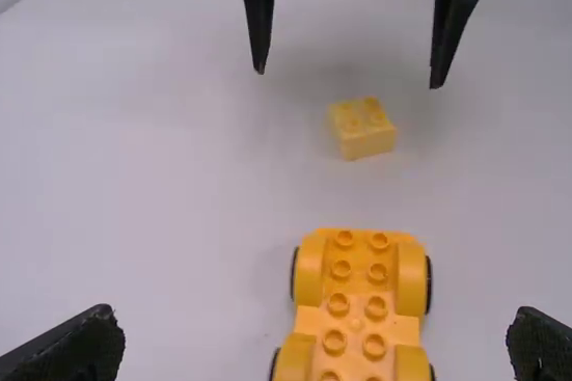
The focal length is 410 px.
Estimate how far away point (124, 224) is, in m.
0.237
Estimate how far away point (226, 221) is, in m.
0.232
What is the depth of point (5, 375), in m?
0.062
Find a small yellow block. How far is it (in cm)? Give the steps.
Pixel: (369, 146)
Edges: (334, 134), (390, 120)
Span in the image = sqrt((390 - 334)^2 + (134 - 120)^2) = 58 px
True span: about 3.5 cm
Depth = focal length * true span / span in the image = 410 * 3.5 / 58 = 24.7 cm
